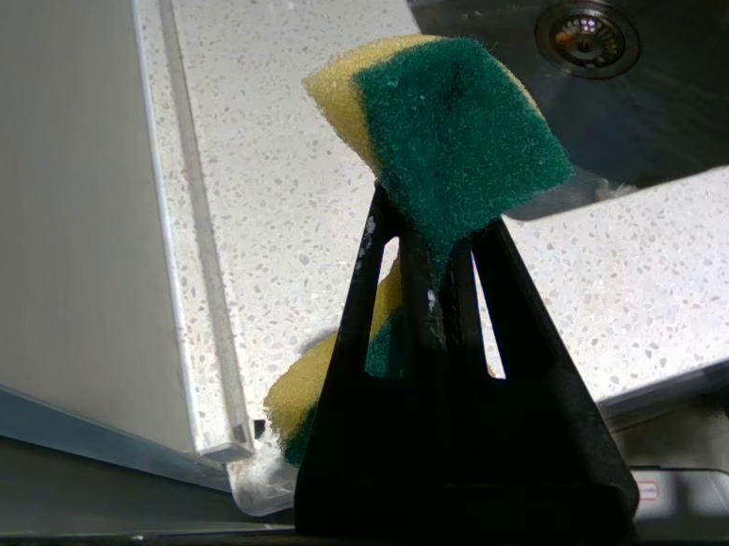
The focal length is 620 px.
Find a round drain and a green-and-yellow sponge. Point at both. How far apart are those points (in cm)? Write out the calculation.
Round drain: at (586, 35), depth ~ 70.3 cm
Green-and-yellow sponge: at (422, 101), depth ~ 9.2 cm
Offset across the image ~ 29.7 cm
Depth offset = 70.3 - 9.2 = 61.1 cm
Straight-line distance = sqrt(offset across the image**2 + depth offset**2) = sqrt(29.7**2 + 61.1**2) = 67.9 cm
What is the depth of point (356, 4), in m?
0.427
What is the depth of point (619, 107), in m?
0.658
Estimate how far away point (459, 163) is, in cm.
9.3
